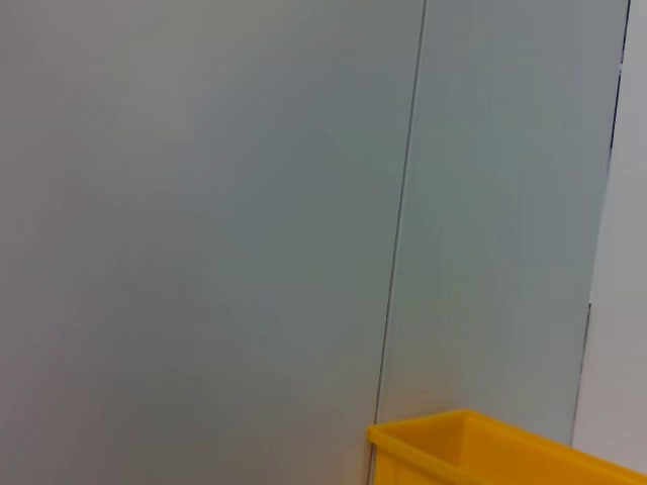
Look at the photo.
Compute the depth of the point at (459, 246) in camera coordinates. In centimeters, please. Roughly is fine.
58 cm
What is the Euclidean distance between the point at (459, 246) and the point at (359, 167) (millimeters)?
157 mm
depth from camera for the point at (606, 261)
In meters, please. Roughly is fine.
0.77 m
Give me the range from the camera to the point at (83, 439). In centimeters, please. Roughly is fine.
35 cm
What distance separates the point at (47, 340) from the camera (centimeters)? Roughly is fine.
33 cm
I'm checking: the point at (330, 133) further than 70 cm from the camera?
nope
